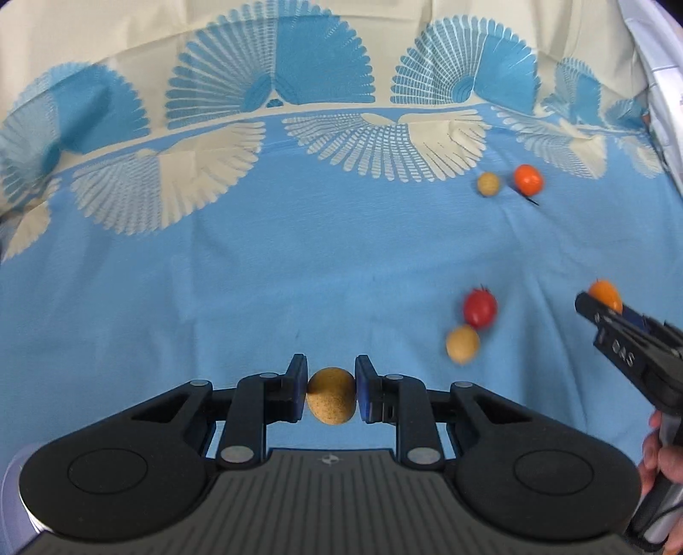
**Question:** what's the real distance the surface at 81,374 to the surface at 432,386
1. 8 cm 2. 16 cm 3. 55 cm 4. 29 cm
**Answer:** 4

**Question:** Distance between the surface at 172,231 and the surface at 352,170 please
1. 13 cm 2. 19 cm
**Answer:** 2

**Question:** The surface at 349,77 to the surface at 448,307, how far?
1. 21 cm 2. 31 cm
**Answer:** 2

**Question:** How far back from the lens is the surface at 172,231?
1. 27 cm 2. 41 cm
**Answer:** 1

**Question:** I need to know which of the surface at 352,170 and the surface at 81,374 is farther from the camera.
1. the surface at 352,170 2. the surface at 81,374
**Answer:** 1

**Question:** How far does the surface at 386,249 lie from the point of view of this shot?
1. 27 cm 2. 6 cm 3. 13 cm
**Answer:** 1

